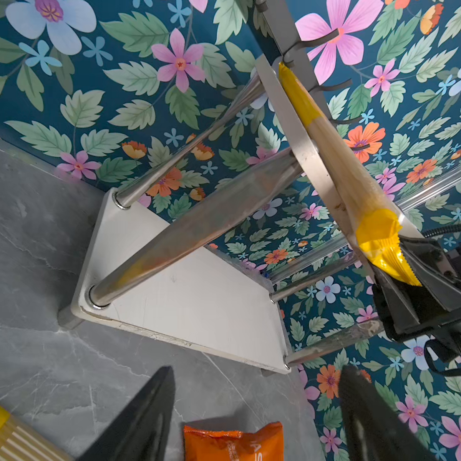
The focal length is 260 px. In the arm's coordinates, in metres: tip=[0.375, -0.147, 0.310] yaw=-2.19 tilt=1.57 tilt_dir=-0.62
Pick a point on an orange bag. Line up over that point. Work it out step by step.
Orange bag: pixel (227, 445)
Spot straight below the gripper: left of the image
Error right in the image ≈ 0.258 m
Error up in the image ≈ 0.147 m
Image right, in the arm's axes = (cos(yaw), sin(yaw)) = (cos(-2.19), sin(-2.19)) = (-0.580, -0.814)
Image up, in the arm's axes = (-sin(yaw), cos(yaw)) = (0.814, -0.580)
Move = error right · image right + error up · image up = 0.258 · (-0.580, -0.814) + 0.147 · (0.814, -0.580) = (-0.030, -0.295) m
New position = tip + move = (0.375, -0.147) + (-0.030, -0.295) = (0.345, -0.442) m
Length of the move = √((-0.030)² + (-0.295)²) = 0.297 m
Lined up to begin with (within 0.02 m)? 0.297 ≥ 0.02, so no
